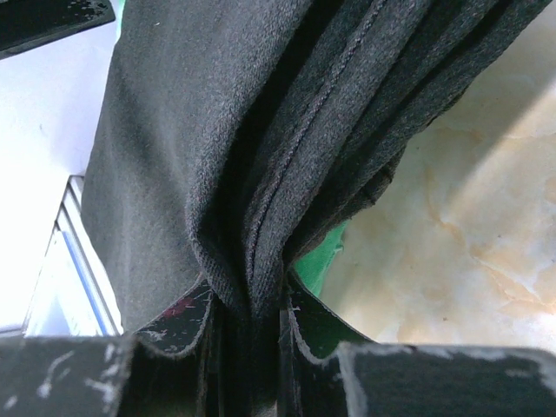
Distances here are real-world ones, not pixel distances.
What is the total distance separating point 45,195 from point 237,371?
0.426 meters

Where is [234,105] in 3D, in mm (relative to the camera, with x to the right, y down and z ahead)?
(-10, -24, 86)

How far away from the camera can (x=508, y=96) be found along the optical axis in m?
0.143

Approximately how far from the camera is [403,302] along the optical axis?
0.168 meters

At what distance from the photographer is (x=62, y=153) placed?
41.0 centimetres

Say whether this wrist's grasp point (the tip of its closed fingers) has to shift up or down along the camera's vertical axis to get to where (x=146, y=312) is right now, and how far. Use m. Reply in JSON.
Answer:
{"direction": "down", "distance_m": 0.033}

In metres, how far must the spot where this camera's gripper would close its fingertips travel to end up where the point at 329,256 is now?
0.054

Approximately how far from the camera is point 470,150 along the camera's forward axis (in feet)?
0.497

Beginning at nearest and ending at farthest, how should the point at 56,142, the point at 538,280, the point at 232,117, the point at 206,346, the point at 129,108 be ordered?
the point at 206,346 < the point at 232,117 < the point at 538,280 < the point at 129,108 < the point at 56,142

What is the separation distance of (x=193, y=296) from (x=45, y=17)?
189mm

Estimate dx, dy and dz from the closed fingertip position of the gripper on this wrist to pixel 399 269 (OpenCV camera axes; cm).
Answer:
(6.3, 0.6, 2.1)

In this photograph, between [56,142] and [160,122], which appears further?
[56,142]

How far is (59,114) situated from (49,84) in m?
0.033

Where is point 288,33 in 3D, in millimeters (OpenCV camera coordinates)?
(2, -38, 81)

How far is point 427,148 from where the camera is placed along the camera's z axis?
0.163 m

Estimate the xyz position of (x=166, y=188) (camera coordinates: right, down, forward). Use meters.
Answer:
(-0.055, -0.010, 0.183)

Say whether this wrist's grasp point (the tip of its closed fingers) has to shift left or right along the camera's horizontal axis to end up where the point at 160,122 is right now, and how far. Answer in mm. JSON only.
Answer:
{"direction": "left", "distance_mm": 50}

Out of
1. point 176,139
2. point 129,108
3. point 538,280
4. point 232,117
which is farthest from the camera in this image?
point 129,108

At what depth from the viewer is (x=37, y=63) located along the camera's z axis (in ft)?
1.117

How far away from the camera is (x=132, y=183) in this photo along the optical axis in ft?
0.657

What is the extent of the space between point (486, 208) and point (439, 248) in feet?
0.080

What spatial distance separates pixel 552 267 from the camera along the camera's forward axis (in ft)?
0.437

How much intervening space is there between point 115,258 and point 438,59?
19.9 cm

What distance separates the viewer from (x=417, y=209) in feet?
0.542

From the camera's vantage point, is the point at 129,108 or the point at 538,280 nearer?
the point at 538,280

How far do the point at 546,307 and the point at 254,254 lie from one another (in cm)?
11.0
